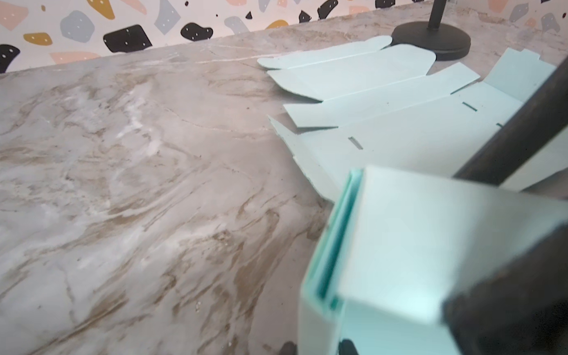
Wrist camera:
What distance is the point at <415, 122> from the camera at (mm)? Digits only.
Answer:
263
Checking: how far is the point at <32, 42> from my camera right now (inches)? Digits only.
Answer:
16.5
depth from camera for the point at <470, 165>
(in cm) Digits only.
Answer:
7.3
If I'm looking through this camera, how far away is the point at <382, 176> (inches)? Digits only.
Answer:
2.8
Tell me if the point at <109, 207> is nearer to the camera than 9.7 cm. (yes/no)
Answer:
No.
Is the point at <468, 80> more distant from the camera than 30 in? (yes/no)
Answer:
No.
